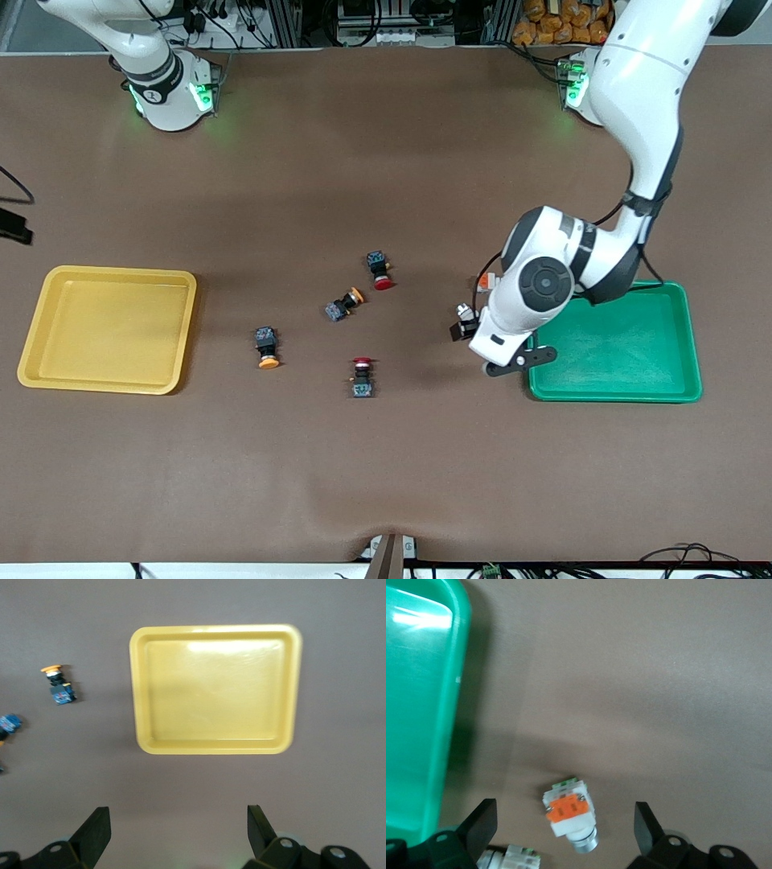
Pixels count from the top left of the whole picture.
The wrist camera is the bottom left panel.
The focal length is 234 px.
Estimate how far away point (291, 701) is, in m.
0.476
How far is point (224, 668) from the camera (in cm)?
48.4
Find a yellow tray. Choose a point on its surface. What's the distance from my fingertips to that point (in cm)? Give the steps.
Where the fingertips would meet: at (178, 810), depth ≈ 16.4 cm
Yellow tray: at (214, 689), depth ≈ 49.8 cm
Forward = object depth − fingertip depth = 49.8 − 16.4 = 33.4 cm
Right of the fingertips ≈ 5.3 cm
Down from the fingertips ≈ -13.4 cm
Straight-line distance = √(forward² + right² + down²) = √(33.4² + 5.3² + (-13.4)²) = 36.4 cm
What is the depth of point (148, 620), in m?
0.465
